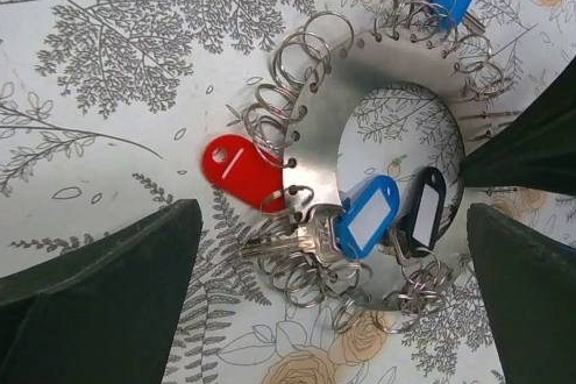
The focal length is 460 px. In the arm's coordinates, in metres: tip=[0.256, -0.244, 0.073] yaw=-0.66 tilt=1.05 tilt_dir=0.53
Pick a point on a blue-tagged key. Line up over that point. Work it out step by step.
Blue-tagged key: pixel (370, 215)
Where the gripper would land: (267, 204)
Offset right in the image ≈ 0.049 m
Offset up in the image ≈ -0.006 m
Image right, in the arm's axes = (cos(yaw), sin(yaw)) = (cos(-0.66), sin(-0.66)) = (0.790, -0.613)
Image up, in the arm's axes = (-sin(yaw), cos(yaw)) = (0.613, 0.790)
Move = offset right × image right + offset up × image up = 0.049 × (0.790, -0.613) + (-0.006) × (0.613, 0.790) = (0.035, -0.035) m
Goal = tip + move = (0.256, -0.244) + (0.035, -0.035) = (0.291, -0.279) m
Length of the move = √(0.035² + (-0.035)²) = 0.049 m
Lined up before moving (within 0.02 m)? 0.049 ≥ 0.02, so no
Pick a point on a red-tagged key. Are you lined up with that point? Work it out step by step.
Red-tagged key: pixel (233, 164)
Where the gripper would land: (267, 204)
Offset right in the image ≈ -0.015 m
Offset up in the image ≈ 0.016 m
Image right, in the arm's axes = (cos(yaw), sin(yaw)) = (cos(-0.66), sin(-0.66)) = (0.790, -0.613)
Image up, in the arm's axes = (-sin(yaw), cos(yaw)) = (0.613, 0.790)
Move = offset right × image right + offset up × image up = -0.015 × (0.790, -0.613) + 0.016 × (0.613, 0.790) = (-0.002, 0.022) m
Goal = tip + move = (0.256, -0.244) + (-0.002, 0.022) = (0.254, -0.222) m
Length of the move = √((-0.002)² + 0.022²) = 0.022 m
Lined up (within 0.02 m)? 0.022 ≥ 0.02, so no
